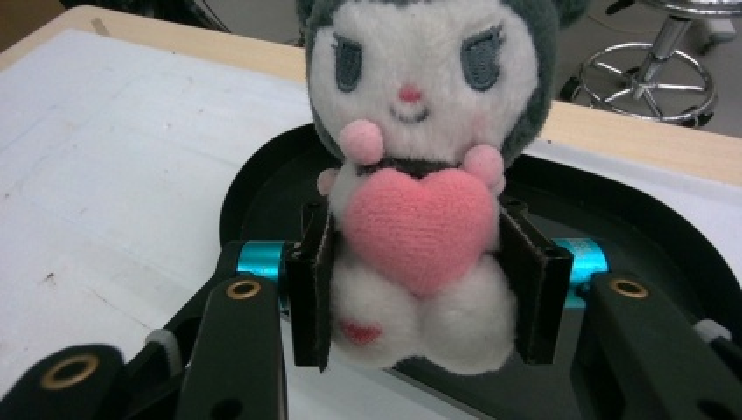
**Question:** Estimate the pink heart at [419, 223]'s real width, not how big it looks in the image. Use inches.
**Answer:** 1.1

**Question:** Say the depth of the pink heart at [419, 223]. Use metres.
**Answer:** 0.075

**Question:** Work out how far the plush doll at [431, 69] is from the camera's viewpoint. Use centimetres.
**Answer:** 7.5

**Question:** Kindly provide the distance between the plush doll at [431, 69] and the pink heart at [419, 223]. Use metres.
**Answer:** 0.031

